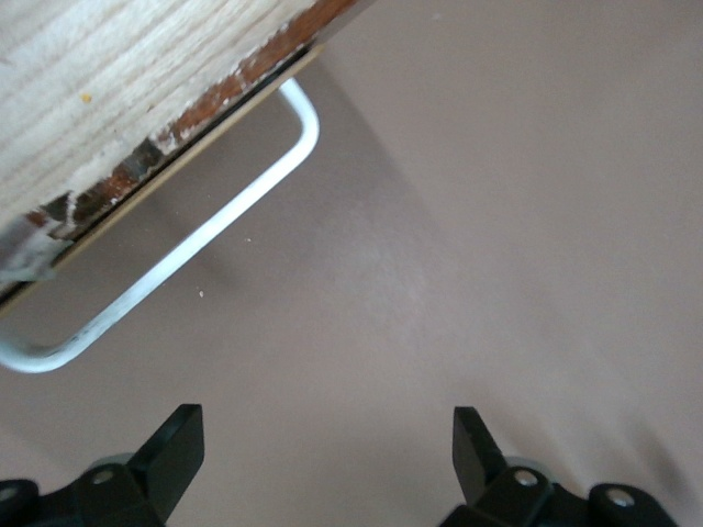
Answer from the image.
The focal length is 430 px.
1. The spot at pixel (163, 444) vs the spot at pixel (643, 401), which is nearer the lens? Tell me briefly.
The spot at pixel (163, 444).
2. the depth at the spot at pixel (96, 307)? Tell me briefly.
Looks like 308 millimeters.
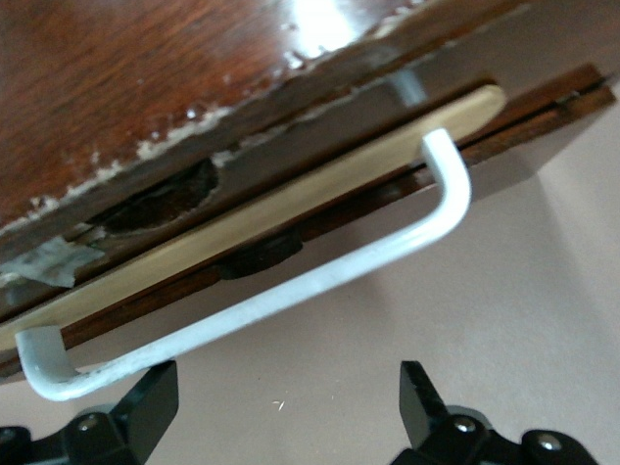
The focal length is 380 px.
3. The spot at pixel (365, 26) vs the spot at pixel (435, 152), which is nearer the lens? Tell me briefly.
The spot at pixel (365, 26).
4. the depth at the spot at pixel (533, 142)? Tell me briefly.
Looks like 144 millimeters.
